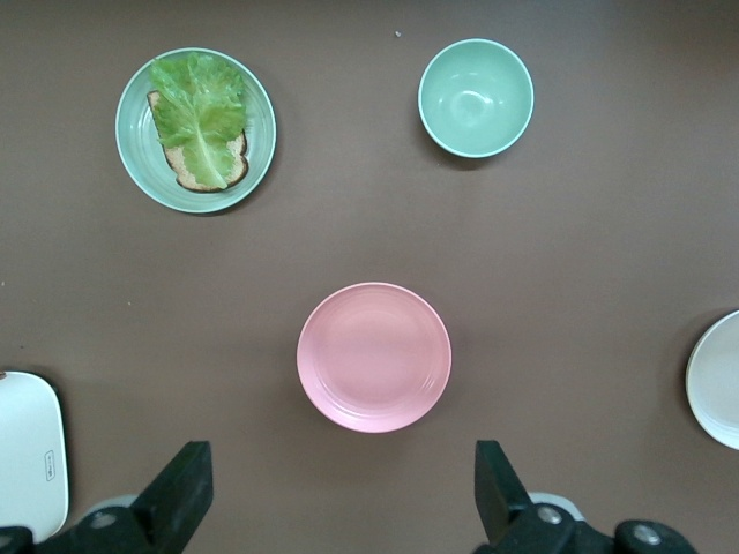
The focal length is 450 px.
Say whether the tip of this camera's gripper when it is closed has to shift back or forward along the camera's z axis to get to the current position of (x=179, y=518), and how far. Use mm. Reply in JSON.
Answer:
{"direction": "back", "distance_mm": 39}

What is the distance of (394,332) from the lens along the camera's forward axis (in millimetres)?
594

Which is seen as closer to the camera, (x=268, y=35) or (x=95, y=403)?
(x=268, y=35)

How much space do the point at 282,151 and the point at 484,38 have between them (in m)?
0.293

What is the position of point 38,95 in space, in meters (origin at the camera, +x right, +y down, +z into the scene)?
(-0.430, -0.240, 0.571)

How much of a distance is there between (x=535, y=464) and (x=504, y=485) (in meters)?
0.562

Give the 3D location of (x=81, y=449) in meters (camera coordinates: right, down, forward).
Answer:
(-0.405, 0.233, 0.616)

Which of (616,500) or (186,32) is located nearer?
(186,32)

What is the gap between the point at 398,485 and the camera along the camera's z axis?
61.7cm

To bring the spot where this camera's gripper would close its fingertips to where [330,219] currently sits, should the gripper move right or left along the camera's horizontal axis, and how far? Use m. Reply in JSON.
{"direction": "left", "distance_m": 0.045}

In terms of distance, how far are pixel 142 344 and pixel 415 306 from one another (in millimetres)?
370

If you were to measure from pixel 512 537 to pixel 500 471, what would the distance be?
0.030 m

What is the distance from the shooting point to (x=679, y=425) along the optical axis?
604 millimetres

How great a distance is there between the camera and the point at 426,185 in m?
0.578

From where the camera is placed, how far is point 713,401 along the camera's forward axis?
23.01 inches

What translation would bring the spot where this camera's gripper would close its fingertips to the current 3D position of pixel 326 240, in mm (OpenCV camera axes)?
(-51, -116, 422)

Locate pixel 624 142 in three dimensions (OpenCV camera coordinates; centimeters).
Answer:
(32.2, -17.9, 57.0)

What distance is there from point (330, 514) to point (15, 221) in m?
0.580

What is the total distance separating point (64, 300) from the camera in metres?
0.596

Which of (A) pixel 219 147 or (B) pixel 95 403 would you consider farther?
(B) pixel 95 403

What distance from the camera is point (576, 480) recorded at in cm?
61.3

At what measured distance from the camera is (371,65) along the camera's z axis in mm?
564

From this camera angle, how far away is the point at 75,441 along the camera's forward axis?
61.5 cm

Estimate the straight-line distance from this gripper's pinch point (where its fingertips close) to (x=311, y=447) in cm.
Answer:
48.4

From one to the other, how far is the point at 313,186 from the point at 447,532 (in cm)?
51.0
